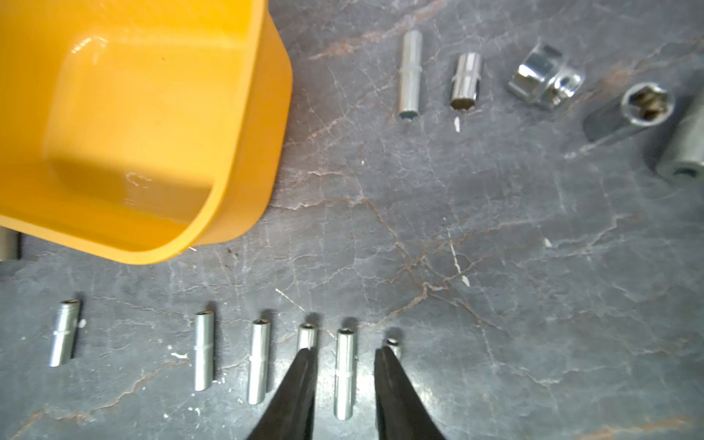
how far left right up down to get on the deep yellow-orange tub @ (145, 90)
A. right by 165 mm; up by 86 mm
B. right by 165 mm; down by 86 mm
C. left by 165 mm; down by 86 mm
D. left by 165 mm; up by 86 mm
D
How far to the side of the end effector does the long steel socket @ (67, 319) lie?
A. left by 223 mm
B. right by 223 mm
A
How far must you still advance to be level with the deep yellow-orange tub @ (145, 90)?
A. 159 mm
B. 274 mm
A
